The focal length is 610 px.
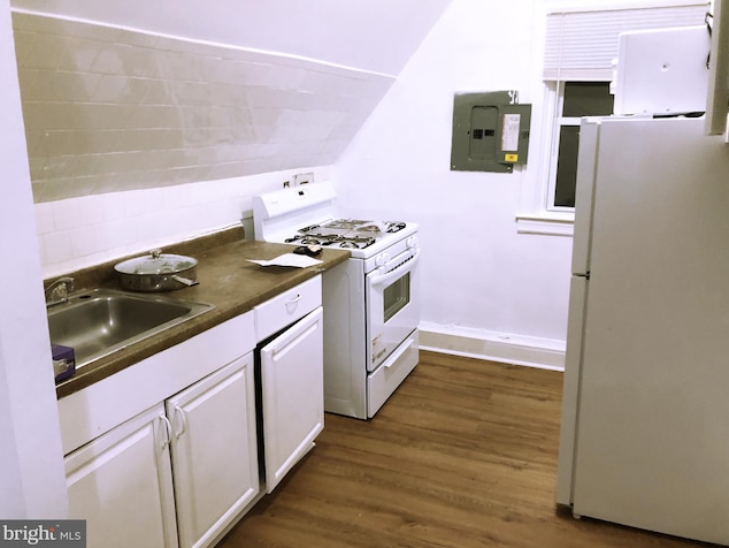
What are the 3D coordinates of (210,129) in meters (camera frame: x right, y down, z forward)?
(-0.65, -0.61, 2.60)

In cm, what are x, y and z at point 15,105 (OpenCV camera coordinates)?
(-64, -31, 112)

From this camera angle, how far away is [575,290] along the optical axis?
2.31 meters

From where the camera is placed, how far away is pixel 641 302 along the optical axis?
7.25ft

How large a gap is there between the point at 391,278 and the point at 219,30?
1.53m

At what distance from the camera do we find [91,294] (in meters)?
2.22

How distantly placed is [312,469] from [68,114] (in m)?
1.76

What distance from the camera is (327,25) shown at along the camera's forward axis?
2646 mm

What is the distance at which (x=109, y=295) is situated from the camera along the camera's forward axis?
7.30 ft

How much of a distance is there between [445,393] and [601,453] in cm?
122

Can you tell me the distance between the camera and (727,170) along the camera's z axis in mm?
2033

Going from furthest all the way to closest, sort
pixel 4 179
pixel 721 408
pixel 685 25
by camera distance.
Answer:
pixel 685 25 > pixel 721 408 > pixel 4 179

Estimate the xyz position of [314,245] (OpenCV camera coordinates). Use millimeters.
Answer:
(-241, -136, 2957)

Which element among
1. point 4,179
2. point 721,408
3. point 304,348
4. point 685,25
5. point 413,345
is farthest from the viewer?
point 413,345

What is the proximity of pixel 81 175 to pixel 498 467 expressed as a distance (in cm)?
211

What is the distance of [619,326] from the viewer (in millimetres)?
2254

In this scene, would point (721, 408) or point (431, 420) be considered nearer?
point (721, 408)

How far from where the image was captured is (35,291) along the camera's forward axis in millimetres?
1196

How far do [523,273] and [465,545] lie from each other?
1917mm

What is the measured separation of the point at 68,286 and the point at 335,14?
1.54 m

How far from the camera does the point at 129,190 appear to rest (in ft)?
8.11

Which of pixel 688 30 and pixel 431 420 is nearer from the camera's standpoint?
pixel 688 30
